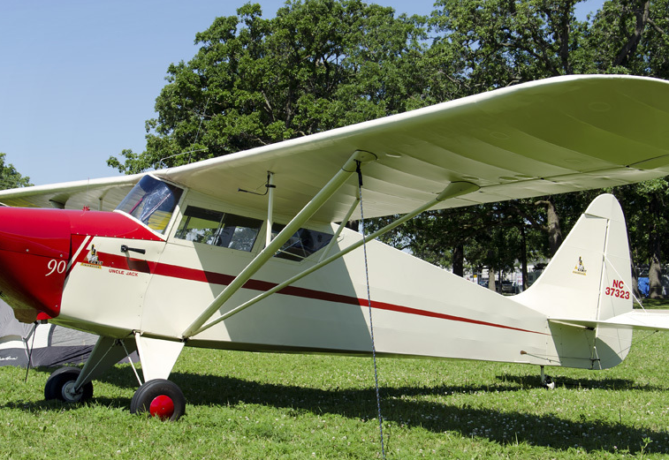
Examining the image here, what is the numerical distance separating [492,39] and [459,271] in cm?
1299

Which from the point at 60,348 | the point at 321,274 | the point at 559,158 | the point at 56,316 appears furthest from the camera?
the point at 60,348

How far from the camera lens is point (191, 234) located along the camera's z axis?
21.9ft

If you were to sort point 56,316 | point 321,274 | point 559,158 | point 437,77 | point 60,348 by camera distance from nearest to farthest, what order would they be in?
1. point 559,158
2. point 56,316
3. point 321,274
4. point 60,348
5. point 437,77

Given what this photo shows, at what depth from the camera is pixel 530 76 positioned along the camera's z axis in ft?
88.6

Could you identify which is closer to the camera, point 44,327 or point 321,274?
point 321,274

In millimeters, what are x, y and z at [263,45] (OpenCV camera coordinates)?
(-3614, -9406, 30786)

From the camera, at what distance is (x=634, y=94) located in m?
3.78

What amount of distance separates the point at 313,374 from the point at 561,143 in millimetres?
6204

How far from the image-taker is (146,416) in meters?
5.58

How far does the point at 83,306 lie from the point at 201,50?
1076 inches

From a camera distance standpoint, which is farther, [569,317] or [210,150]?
[210,150]

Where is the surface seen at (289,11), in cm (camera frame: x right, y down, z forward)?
(-243, -1176, 3254)

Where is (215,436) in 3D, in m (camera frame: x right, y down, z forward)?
(-1.06, 1.83, 5.18)

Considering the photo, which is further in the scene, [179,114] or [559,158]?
[179,114]

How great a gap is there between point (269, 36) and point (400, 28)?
714 cm

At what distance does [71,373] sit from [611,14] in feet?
93.1

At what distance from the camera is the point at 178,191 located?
6600 mm

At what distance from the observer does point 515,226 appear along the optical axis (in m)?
32.2

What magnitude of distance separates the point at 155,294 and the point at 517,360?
198 inches

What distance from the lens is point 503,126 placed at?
4.40m

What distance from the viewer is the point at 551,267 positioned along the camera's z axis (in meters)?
8.95

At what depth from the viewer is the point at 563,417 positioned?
6.38 m
